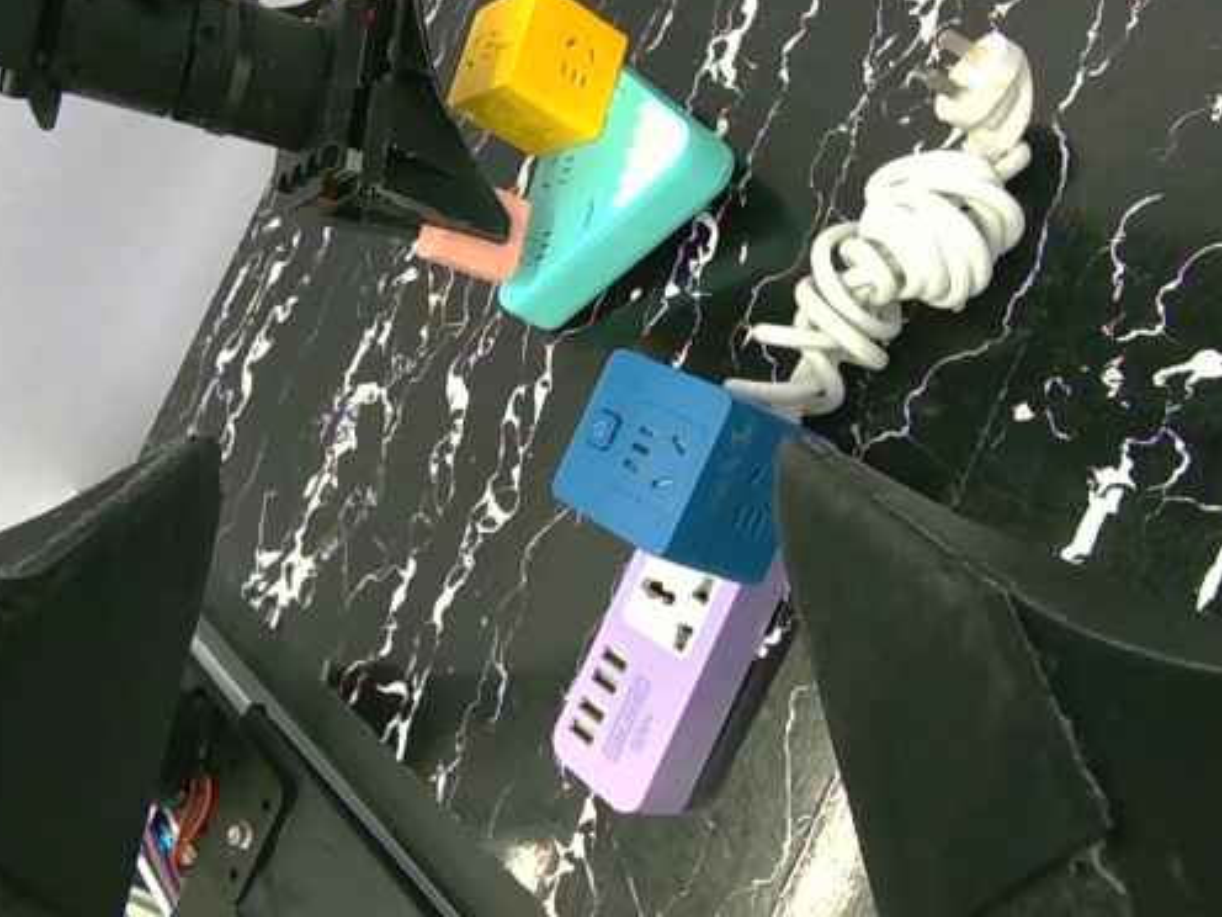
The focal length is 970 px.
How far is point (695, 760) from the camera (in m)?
0.36
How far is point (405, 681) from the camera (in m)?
0.49
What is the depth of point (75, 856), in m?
0.10
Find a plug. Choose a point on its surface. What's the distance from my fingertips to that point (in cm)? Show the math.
Where the fingertips would meet: at (493, 462), depth ≈ 14.9 cm
Plug: at (668, 664), depth ≈ 36.0 cm
Forward = object depth − fingertip depth = 36.0 − 14.9 = 21.1 cm
Right of the fingertips ≈ 6.3 cm
Down from the fingertips ≈ 10.3 cm
Total distance = √(forward² + right² + down²) = √(21.1² + 6.3² + 10.3²) = 24.3 cm
